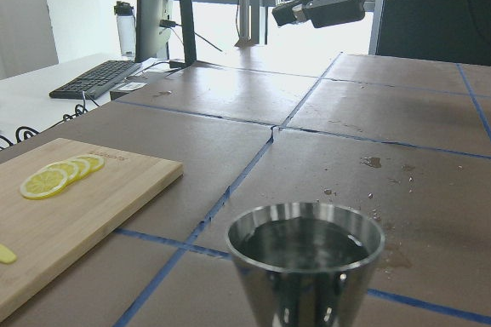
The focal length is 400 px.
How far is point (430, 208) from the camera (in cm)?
54.3
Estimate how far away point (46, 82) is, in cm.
134.0
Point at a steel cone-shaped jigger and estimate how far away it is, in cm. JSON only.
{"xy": [305, 258], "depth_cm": 14.5}
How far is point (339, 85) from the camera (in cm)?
106.6
